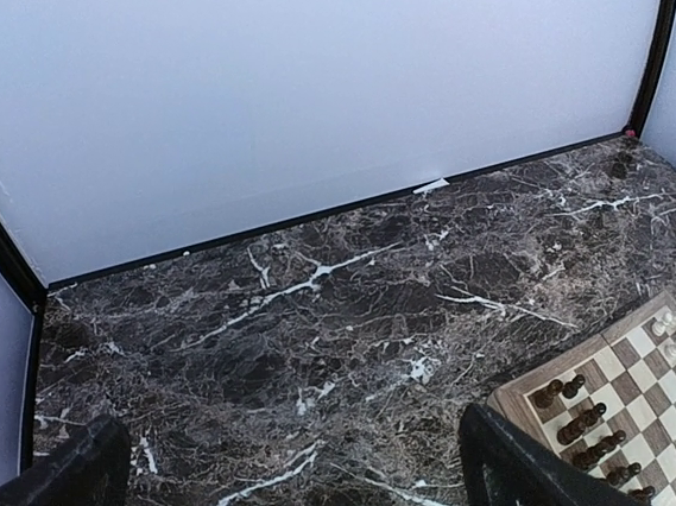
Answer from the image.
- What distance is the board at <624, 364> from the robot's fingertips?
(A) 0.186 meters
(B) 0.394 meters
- B
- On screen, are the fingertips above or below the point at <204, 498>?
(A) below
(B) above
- B
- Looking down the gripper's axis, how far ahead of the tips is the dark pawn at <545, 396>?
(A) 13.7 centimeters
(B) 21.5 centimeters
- A
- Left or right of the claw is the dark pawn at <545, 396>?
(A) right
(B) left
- A
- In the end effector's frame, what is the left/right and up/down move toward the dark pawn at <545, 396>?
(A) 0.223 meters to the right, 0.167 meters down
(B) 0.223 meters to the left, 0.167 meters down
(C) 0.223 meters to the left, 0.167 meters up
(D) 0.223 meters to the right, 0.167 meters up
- A
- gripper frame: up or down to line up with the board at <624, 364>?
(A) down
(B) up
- A
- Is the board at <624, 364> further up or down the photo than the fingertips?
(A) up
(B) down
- A
